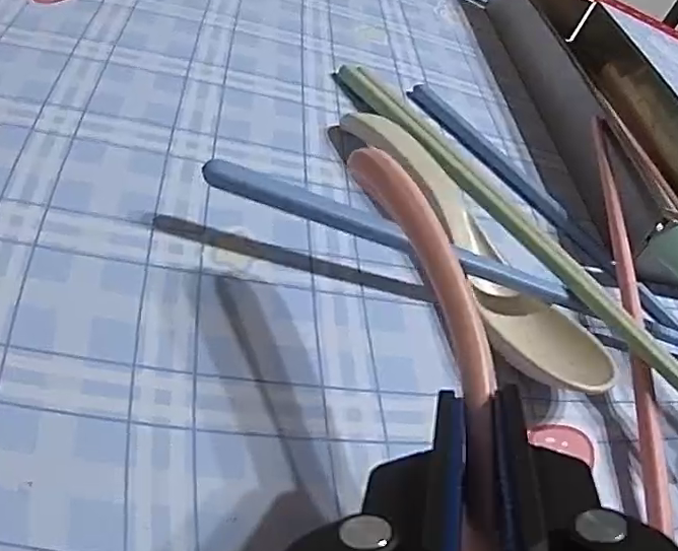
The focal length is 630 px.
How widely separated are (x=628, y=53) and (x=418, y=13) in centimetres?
15.1

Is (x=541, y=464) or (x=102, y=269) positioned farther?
(x=102, y=269)

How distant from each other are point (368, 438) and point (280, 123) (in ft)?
0.443

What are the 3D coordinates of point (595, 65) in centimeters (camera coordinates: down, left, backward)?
(-15.7, -18.5, -41.6)

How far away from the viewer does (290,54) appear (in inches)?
11.16

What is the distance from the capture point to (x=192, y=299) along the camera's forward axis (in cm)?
17.4

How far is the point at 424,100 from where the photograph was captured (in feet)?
0.950

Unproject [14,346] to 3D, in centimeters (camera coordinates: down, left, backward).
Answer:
(1.8, 8.4, -14.5)

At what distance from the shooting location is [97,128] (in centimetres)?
20.7

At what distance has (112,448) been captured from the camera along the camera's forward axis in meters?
0.138

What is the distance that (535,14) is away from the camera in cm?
34.6

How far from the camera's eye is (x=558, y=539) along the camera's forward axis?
77 millimetres

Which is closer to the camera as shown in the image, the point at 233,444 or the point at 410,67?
the point at 233,444

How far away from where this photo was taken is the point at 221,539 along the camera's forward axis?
132 mm

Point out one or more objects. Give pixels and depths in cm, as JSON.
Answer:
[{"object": "pink chopstick", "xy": [622, 265], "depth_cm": 22.5}, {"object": "pink spoon", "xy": [437, 253], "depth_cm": 13.0}]

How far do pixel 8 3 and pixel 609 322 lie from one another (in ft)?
0.930

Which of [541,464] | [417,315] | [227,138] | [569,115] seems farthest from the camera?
[569,115]

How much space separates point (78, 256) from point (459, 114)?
0.191 metres
